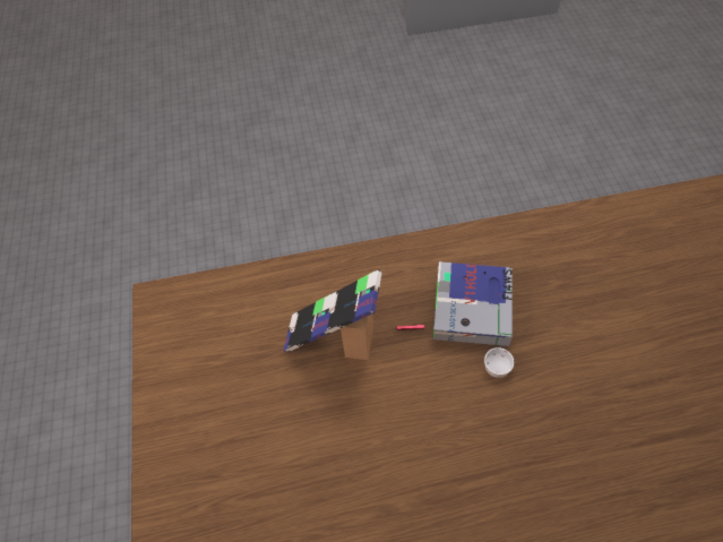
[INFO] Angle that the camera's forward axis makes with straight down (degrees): 34°
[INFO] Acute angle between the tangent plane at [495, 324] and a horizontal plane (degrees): 0°
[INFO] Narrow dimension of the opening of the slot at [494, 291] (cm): 1.6 cm
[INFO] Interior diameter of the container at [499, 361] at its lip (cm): 3.8 cm
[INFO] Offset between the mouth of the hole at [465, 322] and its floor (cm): 1.4 cm
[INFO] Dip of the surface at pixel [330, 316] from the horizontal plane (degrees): 48°
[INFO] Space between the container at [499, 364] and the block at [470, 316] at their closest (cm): 1.3 cm
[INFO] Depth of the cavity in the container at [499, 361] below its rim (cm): 1.2 cm
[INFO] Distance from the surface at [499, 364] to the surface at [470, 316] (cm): 8.0 cm
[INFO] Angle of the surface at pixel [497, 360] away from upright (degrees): 88°
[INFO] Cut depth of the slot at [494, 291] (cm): 0.5 cm
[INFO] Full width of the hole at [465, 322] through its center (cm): 1.3 cm
